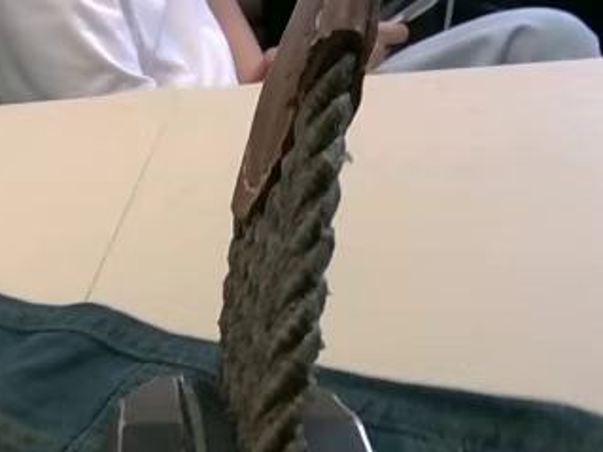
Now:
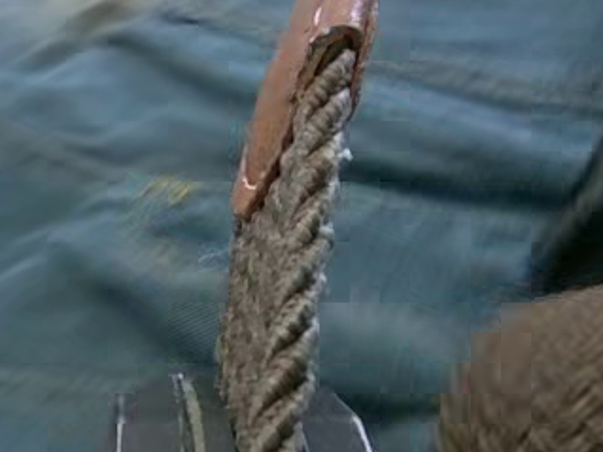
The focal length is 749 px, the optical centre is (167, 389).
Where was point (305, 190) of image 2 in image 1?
on the gripper
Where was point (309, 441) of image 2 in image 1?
on the gripper
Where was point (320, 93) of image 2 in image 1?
on the gripper
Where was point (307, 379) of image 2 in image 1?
on the gripper
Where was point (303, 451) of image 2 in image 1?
on the gripper
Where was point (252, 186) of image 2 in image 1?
on the gripper
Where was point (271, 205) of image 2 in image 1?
on the gripper
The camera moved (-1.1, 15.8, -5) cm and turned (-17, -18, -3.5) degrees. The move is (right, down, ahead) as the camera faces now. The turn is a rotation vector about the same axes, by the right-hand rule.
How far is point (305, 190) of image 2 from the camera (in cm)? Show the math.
Same point in image 1: it moves with the camera, so can't triangulate
Depth by eye ~ 7.1 cm
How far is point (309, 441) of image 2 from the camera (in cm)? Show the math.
Same point in image 1: it moves with the camera, so can't triangulate
Depth by eye ~ 7.0 cm
